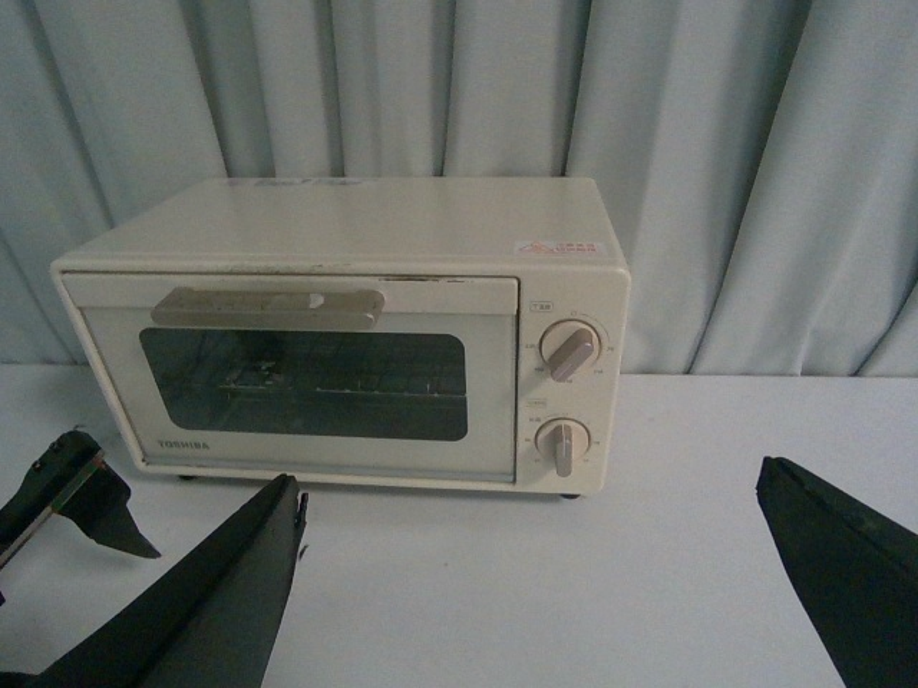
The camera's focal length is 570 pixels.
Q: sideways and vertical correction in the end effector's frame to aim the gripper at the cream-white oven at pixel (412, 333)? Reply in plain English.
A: Shift 3.8 centimetres to the left and 10.1 centimetres down.
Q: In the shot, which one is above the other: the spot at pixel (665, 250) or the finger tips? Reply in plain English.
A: The spot at pixel (665, 250) appears above the finger tips in the shot.
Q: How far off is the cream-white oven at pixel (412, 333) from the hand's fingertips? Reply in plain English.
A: Estimated at 26.4 centimetres.
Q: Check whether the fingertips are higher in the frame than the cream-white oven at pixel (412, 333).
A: No.
